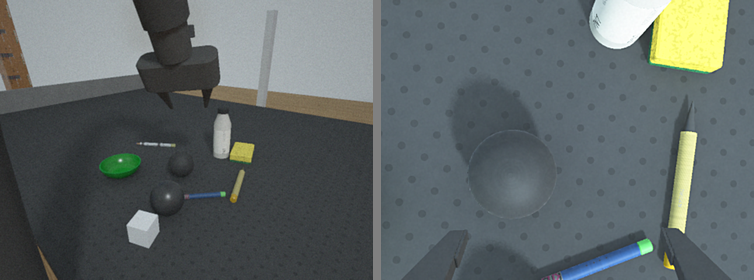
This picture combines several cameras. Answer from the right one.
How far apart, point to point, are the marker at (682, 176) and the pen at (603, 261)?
9.7 cm
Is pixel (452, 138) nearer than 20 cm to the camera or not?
no
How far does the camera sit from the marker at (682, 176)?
30.7 cm
